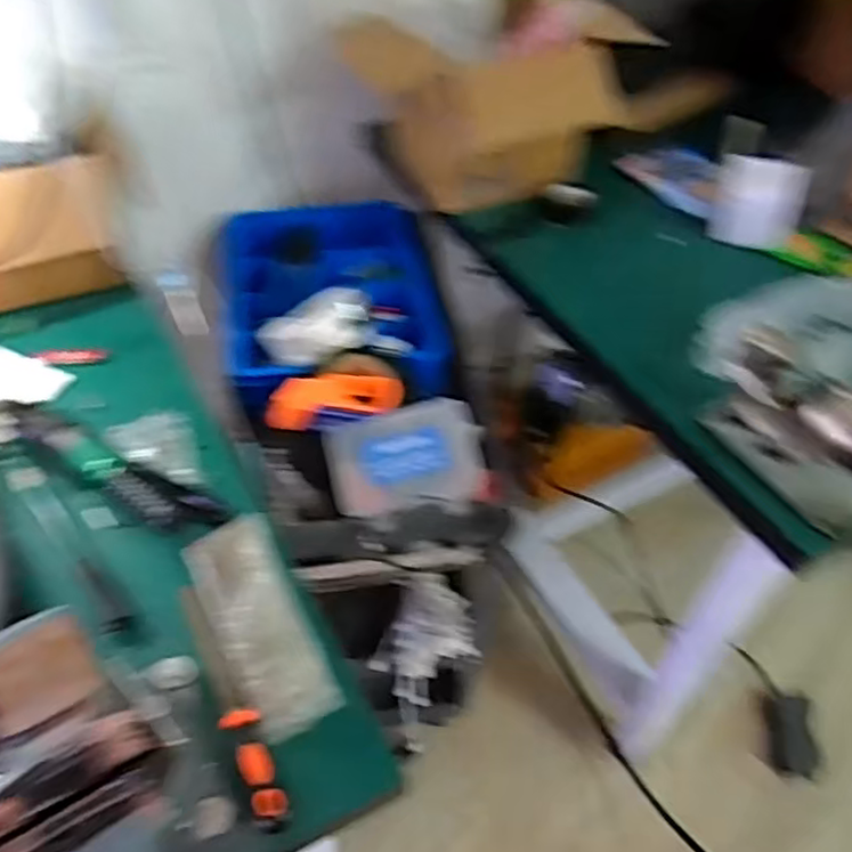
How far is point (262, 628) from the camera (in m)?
0.718
